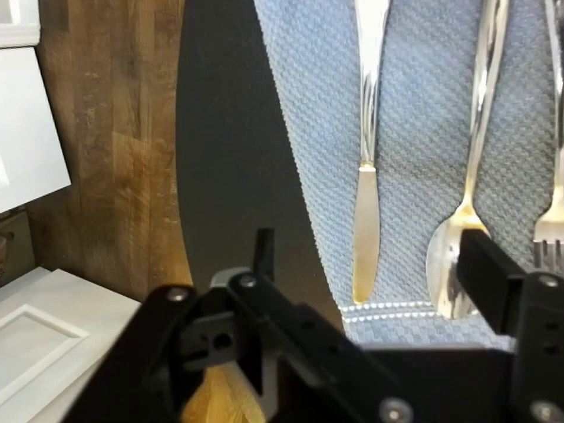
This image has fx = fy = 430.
### please estimate depth for the fork at [559, 220]
about 9.4 inches

### Who's farther from the camera here, the surface at [64, 331] or the knife at [366, 229]?
the surface at [64, 331]

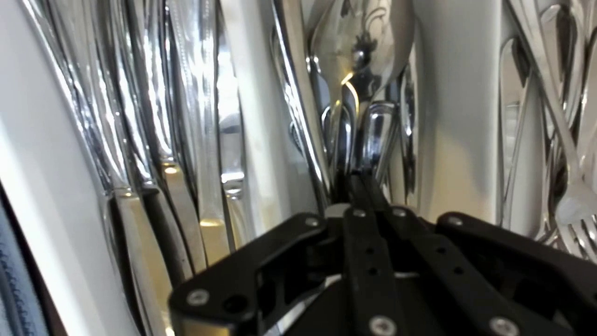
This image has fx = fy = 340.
### please estimate depth for the large spoon at [363, 41]
about 6.1 inches

### Who's farther from the camera here, the surface at [560, 148] or the white cutlery tray at [459, 116]?
the surface at [560, 148]

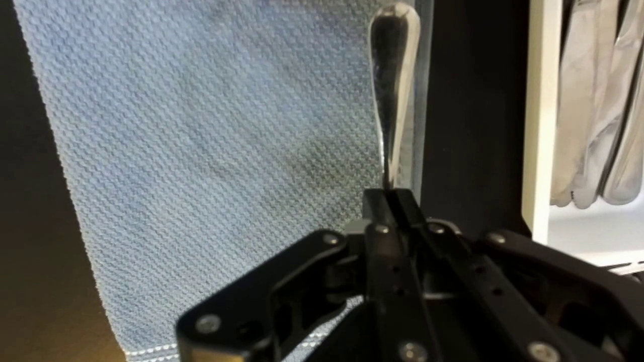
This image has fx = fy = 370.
### please estimate depth for the silver fork at [392, 90]
about 6.1 inches

### Who's farther from the camera here, the surface at [124, 71] or the surface at [610, 210]?
the surface at [610, 210]

